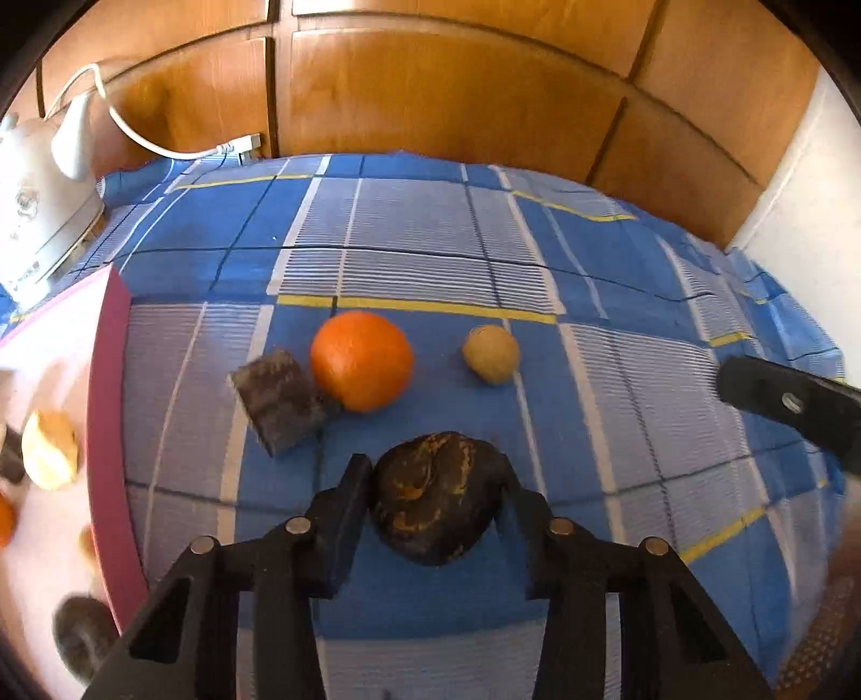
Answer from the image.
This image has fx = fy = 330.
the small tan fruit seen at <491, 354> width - 29 mm.
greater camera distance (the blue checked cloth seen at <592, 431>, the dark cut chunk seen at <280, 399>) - The blue checked cloth.
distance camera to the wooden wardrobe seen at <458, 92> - 251 mm.
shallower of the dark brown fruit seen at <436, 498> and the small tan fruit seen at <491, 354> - The dark brown fruit.
